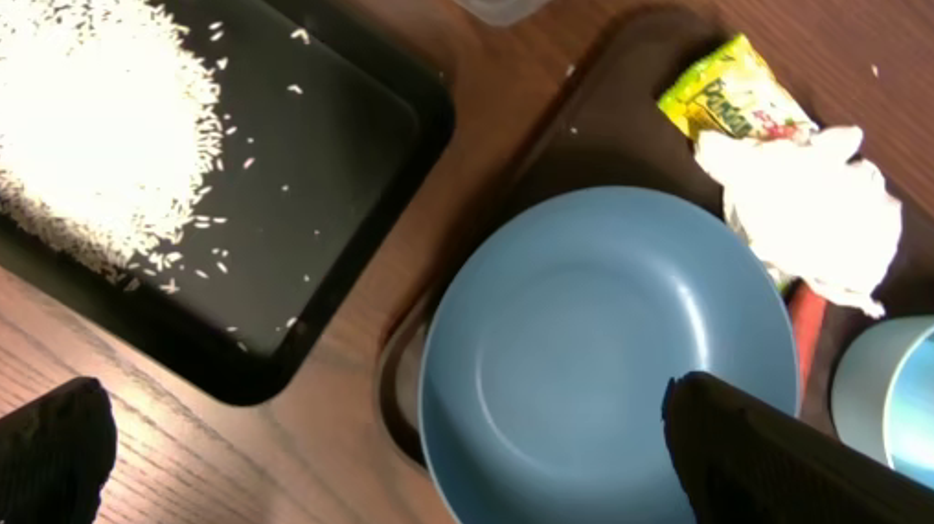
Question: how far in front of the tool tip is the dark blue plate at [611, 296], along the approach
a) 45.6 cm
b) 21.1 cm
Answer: b

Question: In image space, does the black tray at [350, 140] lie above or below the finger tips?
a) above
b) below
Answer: a

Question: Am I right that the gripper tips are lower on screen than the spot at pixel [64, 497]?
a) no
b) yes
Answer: a

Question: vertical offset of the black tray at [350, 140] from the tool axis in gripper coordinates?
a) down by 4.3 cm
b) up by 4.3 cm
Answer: a

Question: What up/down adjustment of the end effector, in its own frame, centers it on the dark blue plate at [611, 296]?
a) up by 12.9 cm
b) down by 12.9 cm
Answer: b

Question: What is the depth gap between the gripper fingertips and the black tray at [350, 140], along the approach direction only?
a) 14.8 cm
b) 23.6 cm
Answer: b

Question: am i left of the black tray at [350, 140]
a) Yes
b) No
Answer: b

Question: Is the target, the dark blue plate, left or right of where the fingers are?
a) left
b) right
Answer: b

